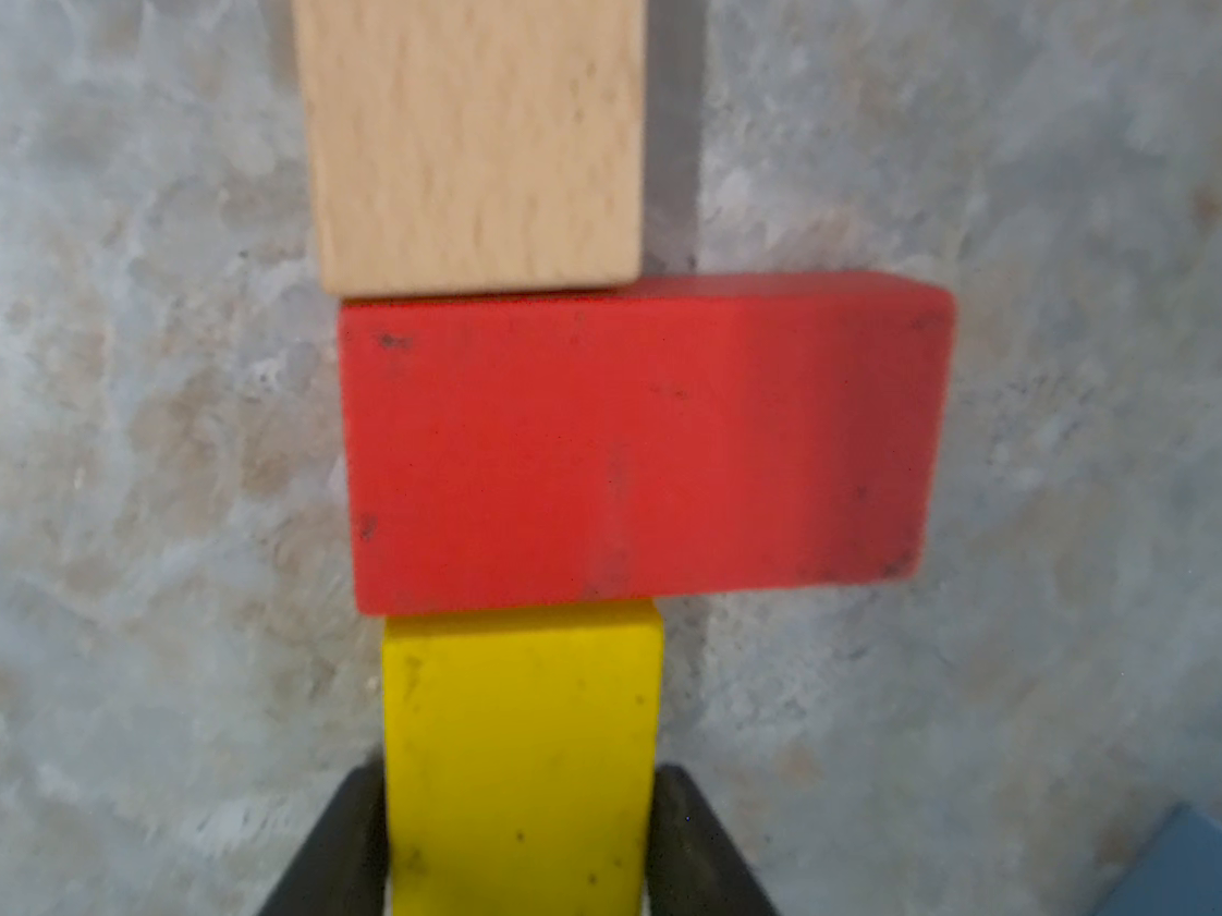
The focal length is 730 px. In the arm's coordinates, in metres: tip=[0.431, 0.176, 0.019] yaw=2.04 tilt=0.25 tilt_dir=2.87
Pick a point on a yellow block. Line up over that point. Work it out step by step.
Yellow block: pixel (522, 696)
Spot straight below the gripper: (528, 807)
Error right in the picture ~ -0.003 m
Error up in the picture ~ 0.025 m
Picture right, in the arm's axes = (cos(yaw), sin(yaw)) = (cos(2.04), sin(2.04)) = (-0.452, 0.892)
Picture up, in the arm's axes = (-sin(yaw), cos(yaw)) = (-0.892, -0.452)
Move = error right * picture right + error up * picture up = -0.003 * (-0.452, 0.892) + 0.025 * (-0.892, -0.452) = (-0.021, -0.014) m
Goal = tip + move = (0.431, 0.176) + (-0.021, -0.014) = (0.410, 0.162) m
Distance to move = sqrt((-0.021)**2 + (-0.014)**2) = 0.025 m
Lined up already (within 0.02 m)? 0.025 >= 0.02, so no
